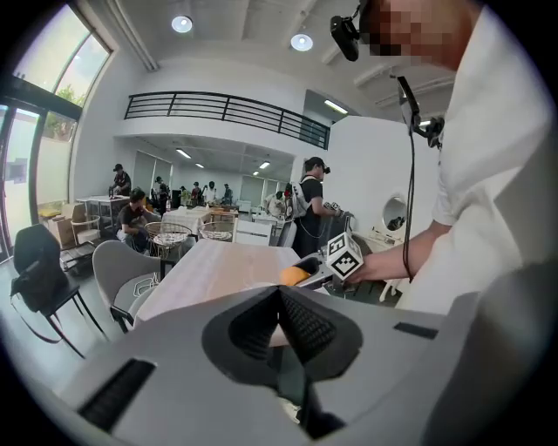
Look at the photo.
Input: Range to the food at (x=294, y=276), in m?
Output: 0.351 m
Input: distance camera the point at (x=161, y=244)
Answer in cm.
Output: 113.4 cm
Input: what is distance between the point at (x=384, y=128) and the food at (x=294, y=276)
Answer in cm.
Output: 334.4 cm
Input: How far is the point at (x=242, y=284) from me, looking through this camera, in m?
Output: 0.514 m
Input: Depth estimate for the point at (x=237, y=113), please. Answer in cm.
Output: 273.8 cm
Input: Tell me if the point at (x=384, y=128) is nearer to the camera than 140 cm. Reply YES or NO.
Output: NO
